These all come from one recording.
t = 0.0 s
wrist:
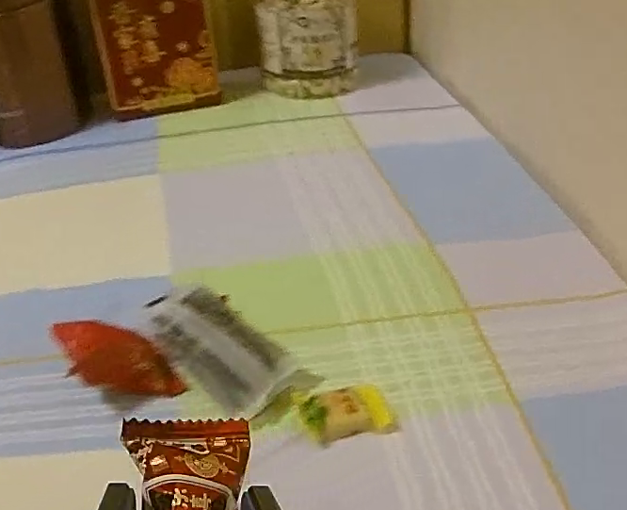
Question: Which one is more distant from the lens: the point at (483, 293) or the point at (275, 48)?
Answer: the point at (275, 48)

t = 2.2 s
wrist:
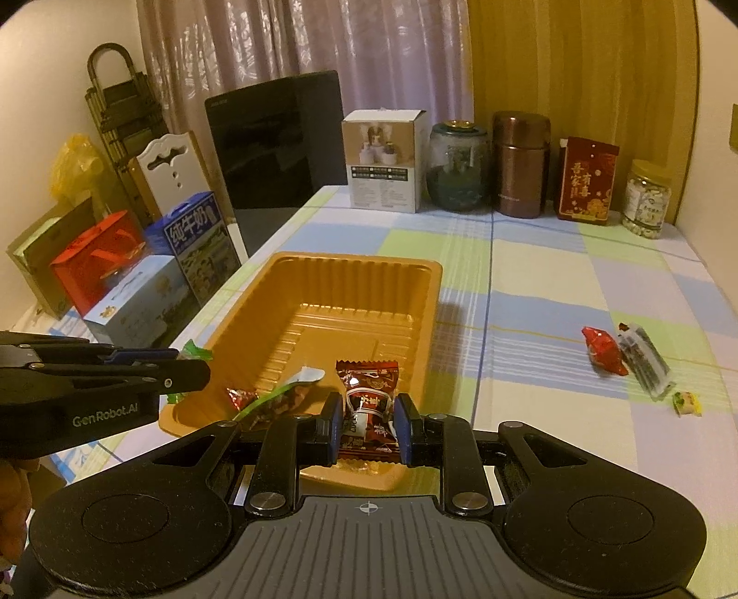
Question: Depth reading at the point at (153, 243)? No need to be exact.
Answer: 31 inches from the camera.

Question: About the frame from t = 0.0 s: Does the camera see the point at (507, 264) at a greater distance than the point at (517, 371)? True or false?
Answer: True

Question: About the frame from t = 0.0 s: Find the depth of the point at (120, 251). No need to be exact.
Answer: I'd say 19 inches.

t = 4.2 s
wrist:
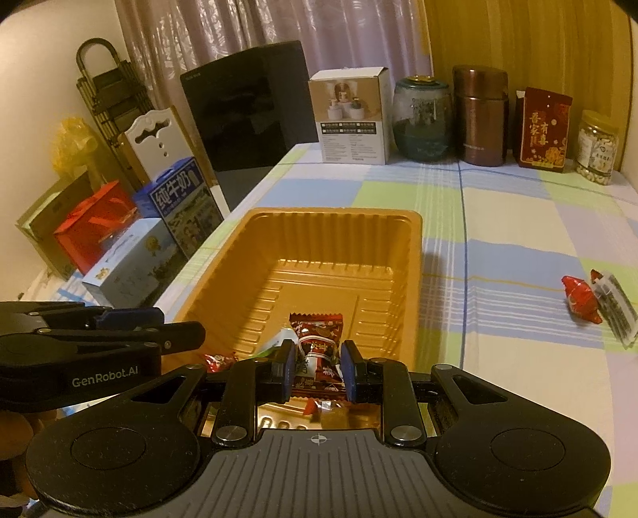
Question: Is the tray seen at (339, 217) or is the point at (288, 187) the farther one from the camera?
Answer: The farther one is the point at (288, 187).

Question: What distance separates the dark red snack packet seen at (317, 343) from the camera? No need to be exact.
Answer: About 6 inches from the camera.

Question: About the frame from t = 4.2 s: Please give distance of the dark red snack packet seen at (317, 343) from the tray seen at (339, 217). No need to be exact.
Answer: Best guess: 8 inches.

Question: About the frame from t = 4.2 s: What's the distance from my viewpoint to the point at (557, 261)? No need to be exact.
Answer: About 11 inches.

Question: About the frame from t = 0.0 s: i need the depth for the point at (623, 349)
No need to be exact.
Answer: Depth: 15 inches.

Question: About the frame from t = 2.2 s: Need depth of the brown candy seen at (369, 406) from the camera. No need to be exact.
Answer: Estimated at 6 inches.

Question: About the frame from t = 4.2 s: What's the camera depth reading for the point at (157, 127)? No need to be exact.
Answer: I'd estimate 45 inches.

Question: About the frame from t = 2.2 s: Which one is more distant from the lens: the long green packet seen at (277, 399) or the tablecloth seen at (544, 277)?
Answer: It's the tablecloth.

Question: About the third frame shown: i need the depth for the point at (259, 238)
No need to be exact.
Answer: Depth: 14 inches.

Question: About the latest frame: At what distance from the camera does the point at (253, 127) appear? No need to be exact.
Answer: That's 31 inches.

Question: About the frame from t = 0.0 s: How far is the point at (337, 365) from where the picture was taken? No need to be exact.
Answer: 15 inches or so.

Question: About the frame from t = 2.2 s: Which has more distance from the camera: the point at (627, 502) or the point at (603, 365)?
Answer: Farther: the point at (603, 365)

